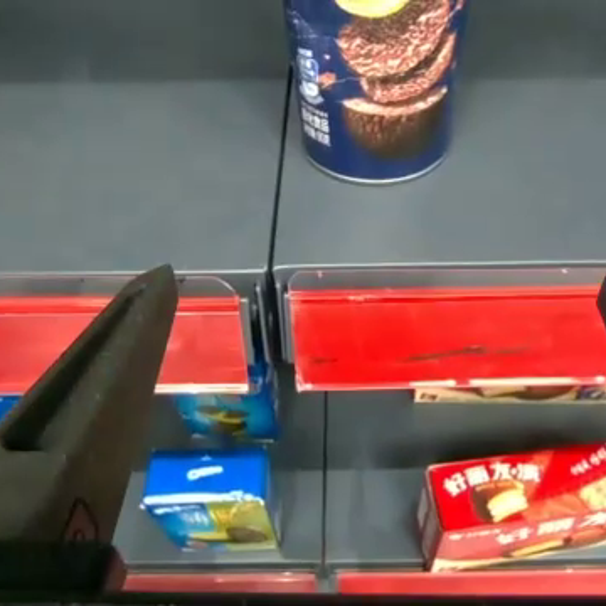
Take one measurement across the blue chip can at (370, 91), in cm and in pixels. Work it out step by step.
Actual span ≈ 6.2 cm
Edges: (298, 91), (450, 91)
Span in the image = 450 - 298 = 152 px
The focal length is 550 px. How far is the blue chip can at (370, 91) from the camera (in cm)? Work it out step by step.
Depth = focal length × actual span / span in the image = 550 × 6.2 / 152 = 22.4 cm
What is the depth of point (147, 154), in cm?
26.0
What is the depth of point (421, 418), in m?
0.63
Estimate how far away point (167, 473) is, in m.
0.46
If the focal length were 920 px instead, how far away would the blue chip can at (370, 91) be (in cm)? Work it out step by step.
Depth = focal length × actual span / span in the image = 920 × 6.2 / 152 = 37.5 cm
